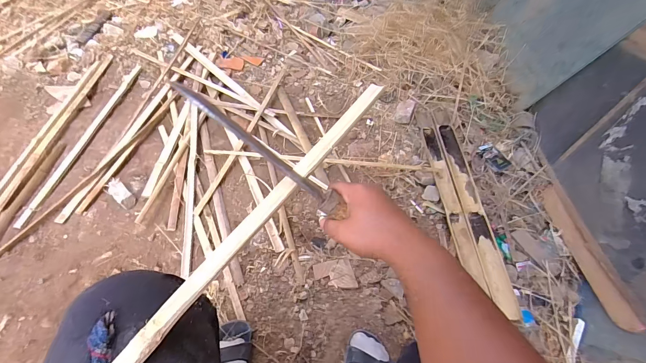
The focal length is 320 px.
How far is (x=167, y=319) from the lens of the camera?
1.055 feet

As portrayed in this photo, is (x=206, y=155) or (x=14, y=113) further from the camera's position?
(x=14, y=113)

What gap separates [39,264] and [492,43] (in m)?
1.94

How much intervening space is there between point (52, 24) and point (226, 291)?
158.7cm

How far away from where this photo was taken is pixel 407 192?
103.1 centimetres

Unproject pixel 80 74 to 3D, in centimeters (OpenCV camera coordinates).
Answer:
(-96.5, -42.7, 126.3)

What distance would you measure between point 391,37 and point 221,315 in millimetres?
1278

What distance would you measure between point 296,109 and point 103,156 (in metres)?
0.68

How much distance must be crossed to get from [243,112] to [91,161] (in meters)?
0.52

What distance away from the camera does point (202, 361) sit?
36.5cm

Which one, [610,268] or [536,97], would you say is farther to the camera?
[536,97]

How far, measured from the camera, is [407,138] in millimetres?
1165

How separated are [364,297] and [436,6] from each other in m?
1.37

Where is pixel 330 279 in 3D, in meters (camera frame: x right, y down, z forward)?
(0.018, 0.253, 0.823)

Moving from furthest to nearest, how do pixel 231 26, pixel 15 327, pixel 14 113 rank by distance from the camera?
pixel 231 26, pixel 14 113, pixel 15 327

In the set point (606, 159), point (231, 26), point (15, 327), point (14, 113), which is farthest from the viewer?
point (231, 26)

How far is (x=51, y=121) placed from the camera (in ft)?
3.62

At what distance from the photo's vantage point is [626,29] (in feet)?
3.33

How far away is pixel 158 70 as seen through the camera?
1.32 meters

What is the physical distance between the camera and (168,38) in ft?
4.71

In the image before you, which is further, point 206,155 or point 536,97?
point 536,97

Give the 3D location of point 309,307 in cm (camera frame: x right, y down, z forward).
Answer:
(-3.4, 30.8, 77.2)

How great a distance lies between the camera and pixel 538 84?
1.28m
